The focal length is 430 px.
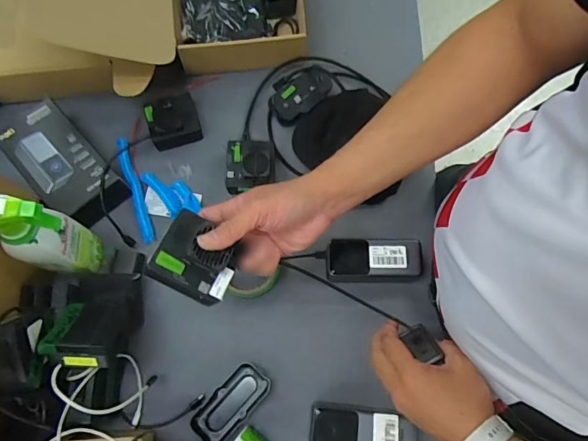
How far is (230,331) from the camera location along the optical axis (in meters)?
0.59

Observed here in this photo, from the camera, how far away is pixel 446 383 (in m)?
0.42

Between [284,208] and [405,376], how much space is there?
0.21 meters

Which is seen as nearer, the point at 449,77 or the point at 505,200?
the point at 505,200

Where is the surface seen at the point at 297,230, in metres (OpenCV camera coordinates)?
(0.004, 0.010, 0.433)

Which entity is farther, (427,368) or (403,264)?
(403,264)

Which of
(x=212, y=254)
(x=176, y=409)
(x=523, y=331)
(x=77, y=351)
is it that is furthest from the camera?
(x=176, y=409)

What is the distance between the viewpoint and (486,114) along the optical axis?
0.39 metres

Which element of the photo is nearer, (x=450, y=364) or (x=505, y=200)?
(x=505, y=200)

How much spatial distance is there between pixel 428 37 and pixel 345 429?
1623 mm

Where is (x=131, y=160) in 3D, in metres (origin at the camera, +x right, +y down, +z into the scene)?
(-0.247, -0.091, 0.659)

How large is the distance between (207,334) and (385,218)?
1.030 ft

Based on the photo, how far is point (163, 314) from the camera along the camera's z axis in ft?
1.92

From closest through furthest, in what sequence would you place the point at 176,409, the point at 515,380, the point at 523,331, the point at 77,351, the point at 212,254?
the point at 523,331 < the point at 515,380 < the point at 212,254 < the point at 77,351 < the point at 176,409

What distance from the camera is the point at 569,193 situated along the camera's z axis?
26.6 cm

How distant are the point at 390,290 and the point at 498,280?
0.31 metres

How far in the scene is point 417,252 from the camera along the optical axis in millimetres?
588

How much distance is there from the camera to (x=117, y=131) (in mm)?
704

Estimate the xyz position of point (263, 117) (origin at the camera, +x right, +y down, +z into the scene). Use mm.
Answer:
(-49, -164, 686)

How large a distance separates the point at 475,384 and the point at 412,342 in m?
0.07

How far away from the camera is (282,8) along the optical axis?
0.74 meters

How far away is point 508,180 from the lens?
321 mm

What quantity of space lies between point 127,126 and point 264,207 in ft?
1.34
